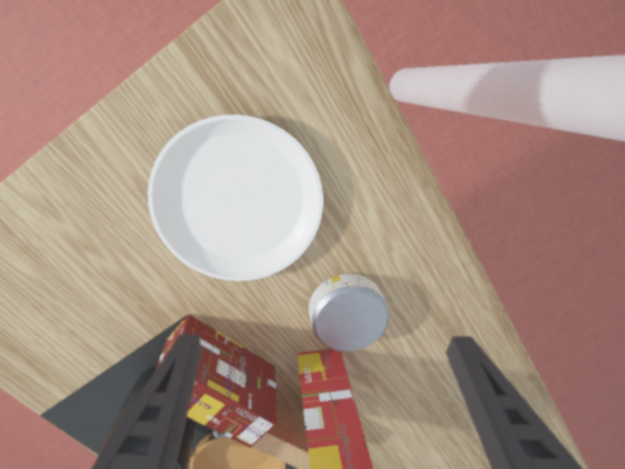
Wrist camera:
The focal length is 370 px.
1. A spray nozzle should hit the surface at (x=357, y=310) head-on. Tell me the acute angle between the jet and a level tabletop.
90°
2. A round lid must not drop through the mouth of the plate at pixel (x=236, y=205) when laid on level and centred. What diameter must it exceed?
16 cm
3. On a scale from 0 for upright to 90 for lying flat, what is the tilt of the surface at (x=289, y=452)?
88°
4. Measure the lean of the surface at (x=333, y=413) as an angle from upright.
0°
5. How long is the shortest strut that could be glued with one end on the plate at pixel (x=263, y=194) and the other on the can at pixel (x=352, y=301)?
5 cm
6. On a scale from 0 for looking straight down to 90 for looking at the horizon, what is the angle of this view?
24°
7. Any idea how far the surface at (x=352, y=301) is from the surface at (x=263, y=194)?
14 cm
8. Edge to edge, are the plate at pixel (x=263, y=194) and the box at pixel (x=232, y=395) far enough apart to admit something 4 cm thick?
yes
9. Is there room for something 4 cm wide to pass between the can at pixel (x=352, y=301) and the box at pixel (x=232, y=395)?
yes
